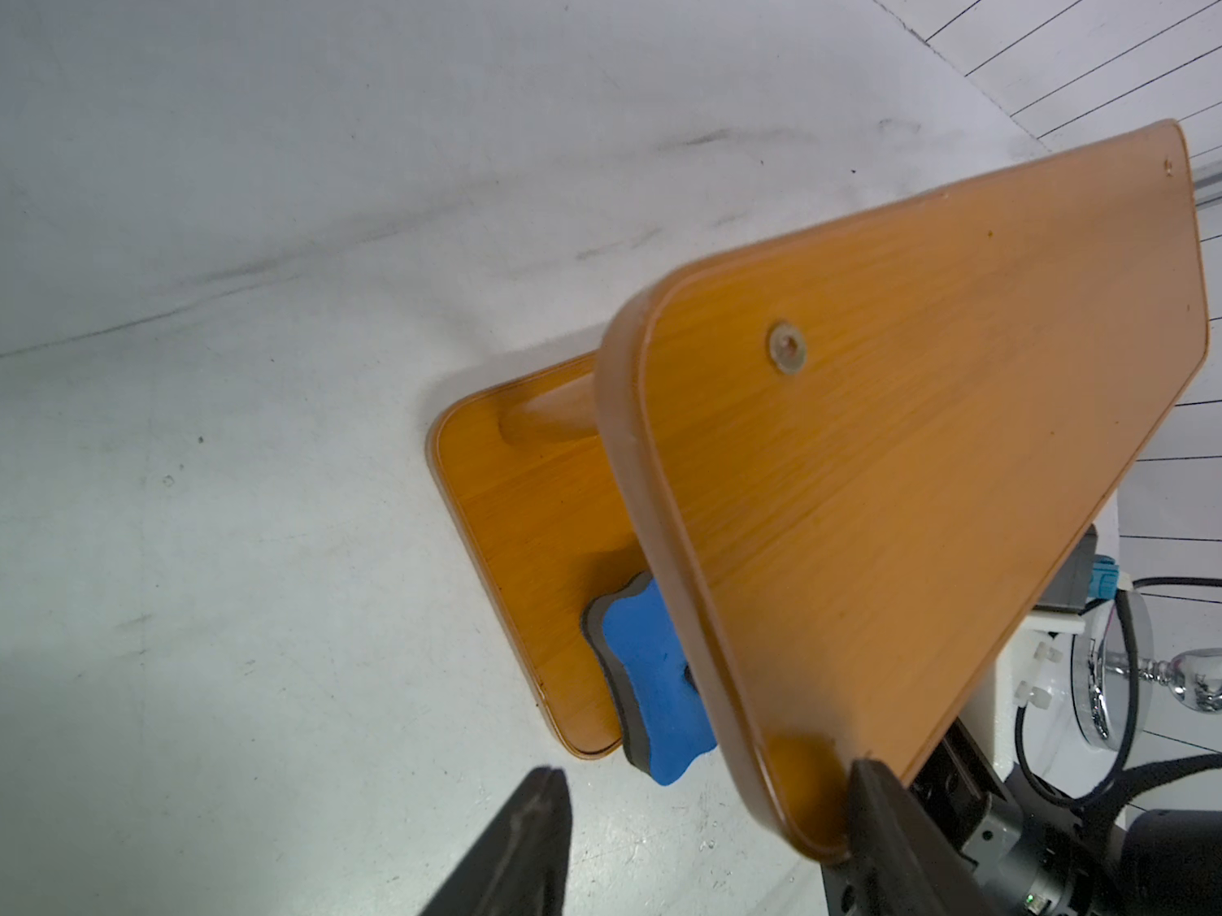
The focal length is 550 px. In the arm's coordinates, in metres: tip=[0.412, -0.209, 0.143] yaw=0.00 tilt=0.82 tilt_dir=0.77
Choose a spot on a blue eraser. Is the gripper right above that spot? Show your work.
Blue eraser: at (650, 687)
Where the gripper would land: (475, 646)
Offset right in the image ≈ 0.052 m
Offset up in the image ≈ -0.015 m
Image right, in the arm's axes = (cos(yaw), sin(yaw)) = (cos(0.00), sin(0.00)) = (1.000, 0.000)
Image up, in the arm's axes = (-sin(yaw), cos(yaw)) = (0.000, 1.000)
Move = offset right · image right + offset up · image up = 0.052 · (1.000, 0.000) + (-0.015) · (0.000, 1.000) = (0.052, -0.015) m
New position = tip + move = (0.412, -0.209) + (0.052, -0.015) = (0.464, -0.224) m
Distance to move = √(0.052² + (-0.015)²) = 0.054 m
Lined up (within 0.02 m)? 0.054 ≥ 0.02, so no
